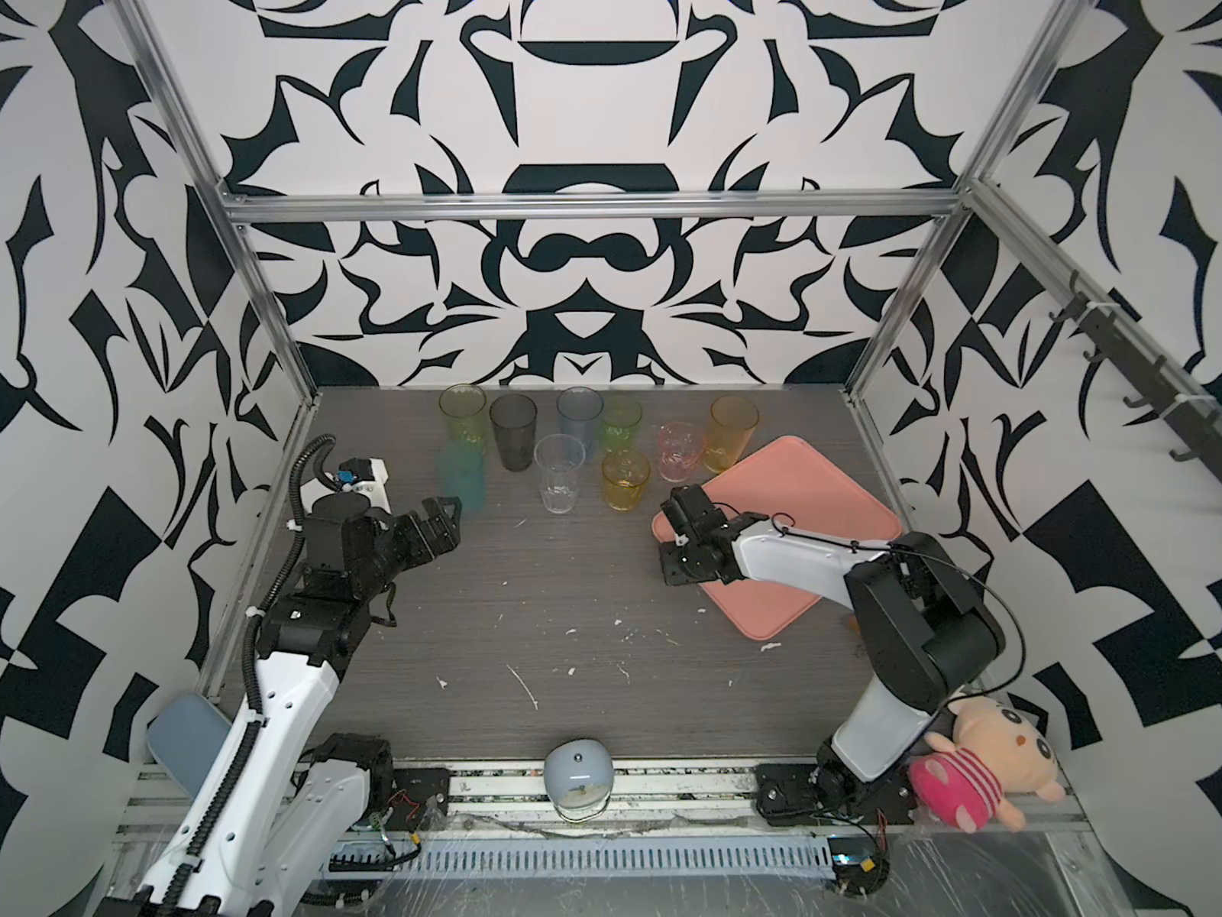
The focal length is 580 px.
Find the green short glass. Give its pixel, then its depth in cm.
(620, 416), 107.4 cm
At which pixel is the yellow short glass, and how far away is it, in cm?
(624, 472), 104.6 cm
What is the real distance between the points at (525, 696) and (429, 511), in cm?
34.2
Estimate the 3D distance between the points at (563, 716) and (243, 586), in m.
0.603
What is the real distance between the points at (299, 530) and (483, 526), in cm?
48.6
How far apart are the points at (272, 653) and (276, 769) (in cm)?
9.6
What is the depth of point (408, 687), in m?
0.854
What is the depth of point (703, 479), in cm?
109.0
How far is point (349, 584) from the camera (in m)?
0.568
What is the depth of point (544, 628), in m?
0.909
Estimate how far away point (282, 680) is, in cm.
49.2
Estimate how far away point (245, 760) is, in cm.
44.4
